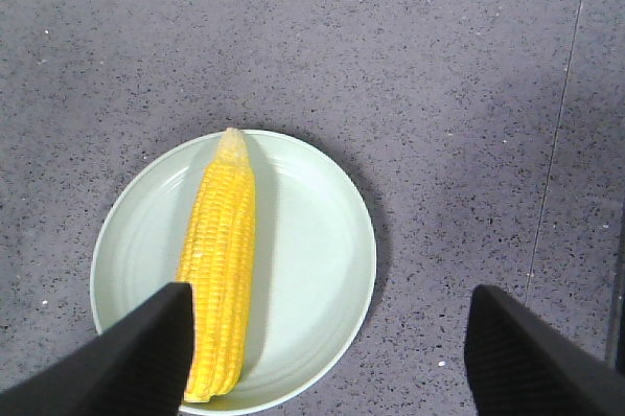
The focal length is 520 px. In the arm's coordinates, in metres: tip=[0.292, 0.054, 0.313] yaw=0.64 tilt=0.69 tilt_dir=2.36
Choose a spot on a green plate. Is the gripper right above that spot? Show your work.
Green plate: at (315, 276)
Spot straight below the gripper: (364, 346)
Offset right in the image ≈ -0.034 m
Offset up in the image ≈ 0.046 m
Image right, in the arm's axes = (cos(yaw), sin(yaw)) = (cos(0.64), sin(0.64)) = (0.802, 0.597)
Image up, in the arm's axes = (-sin(yaw), cos(yaw)) = (-0.597, 0.802)
Move = offset right × image right + offset up × image up = -0.034 × (0.802, 0.597) + 0.046 × (-0.597, 0.802) = (-0.055, 0.017) m
Goal = tip + move = (0.292, 0.054) + (-0.055, 0.017) = (0.237, 0.071) m
Length of the move = √((-0.055)² + 0.017²) = 0.058 m
Lined up (within 0.02 m)? 0.058 ≥ 0.02, so no
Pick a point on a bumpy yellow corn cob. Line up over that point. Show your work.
Bumpy yellow corn cob: at (216, 255)
Spot straight below the gripper: (364, 346)
Offset right in the image ≈ -0.091 m
Offset up in the image ≈ 0.053 m
Image right, in the arm's axes = (cos(yaw), sin(yaw)) = (cos(0.64), sin(0.64)) = (0.802, 0.597)
Image up, in the arm's axes = (-sin(yaw), cos(yaw)) = (-0.597, 0.802)
Move = offset right × image right + offset up × image up = -0.091 × (0.802, 0.597) + 0.053 × (-0.597, 0.802) = (-0.105, -0.012) m
Goal = tip + move = (0.292, 0.054) + (-0.105, -0.012) = (0.187, 0.042) m
Length of the move = √((-0.105)² + (-0.012)²) = 0.106 m
Lined up to begin with (within 0.02 m)? 0.106 ≥ 0.02, so no
